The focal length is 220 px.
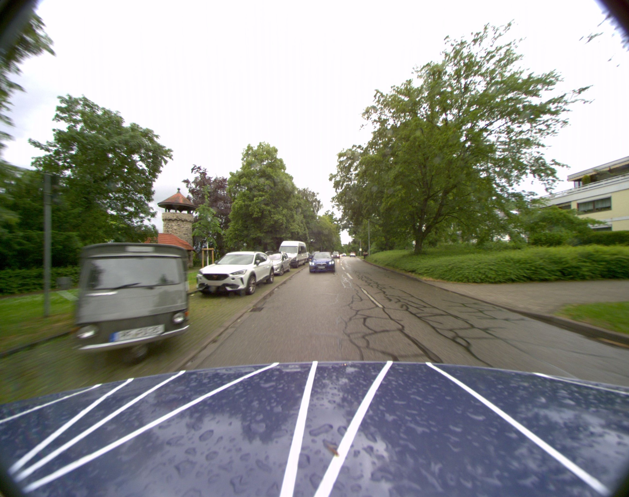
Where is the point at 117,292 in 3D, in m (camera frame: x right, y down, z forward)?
(-3.26, 0.68, 3.62)

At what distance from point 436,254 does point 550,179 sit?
747 cm

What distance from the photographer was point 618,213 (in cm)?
2066

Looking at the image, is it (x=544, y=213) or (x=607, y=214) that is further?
(x=607, y=214)

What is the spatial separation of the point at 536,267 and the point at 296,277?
1171 centimetres

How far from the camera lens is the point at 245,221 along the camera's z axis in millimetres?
26826

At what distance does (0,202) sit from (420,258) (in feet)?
59.6

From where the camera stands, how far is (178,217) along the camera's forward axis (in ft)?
92.1

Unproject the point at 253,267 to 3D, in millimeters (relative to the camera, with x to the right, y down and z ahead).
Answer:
(-2336, 614, 8311)

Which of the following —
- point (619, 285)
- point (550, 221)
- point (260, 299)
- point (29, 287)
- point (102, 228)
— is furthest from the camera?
point (102, 228)

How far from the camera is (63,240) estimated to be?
12.1 meters

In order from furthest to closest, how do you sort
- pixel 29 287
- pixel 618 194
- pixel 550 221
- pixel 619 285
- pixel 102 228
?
pixel 618 194 > pixel 102 228 > pixel 550 221 > pixel 29 287 > pixel 619 285

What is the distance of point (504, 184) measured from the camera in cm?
1307

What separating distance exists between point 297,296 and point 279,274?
5716 millimetres

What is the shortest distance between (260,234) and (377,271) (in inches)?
577

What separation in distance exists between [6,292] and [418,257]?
23640 millimetres

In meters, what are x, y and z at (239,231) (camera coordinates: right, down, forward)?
(-9.07, -2.27, 26.30)

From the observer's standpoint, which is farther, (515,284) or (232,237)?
(232,237)

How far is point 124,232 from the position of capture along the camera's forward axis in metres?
19.5

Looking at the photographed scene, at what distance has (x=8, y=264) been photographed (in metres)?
12.5

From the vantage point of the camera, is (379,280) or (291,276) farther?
(291,276)

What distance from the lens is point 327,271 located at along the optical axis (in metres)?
17.4

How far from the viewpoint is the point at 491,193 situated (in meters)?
13.9
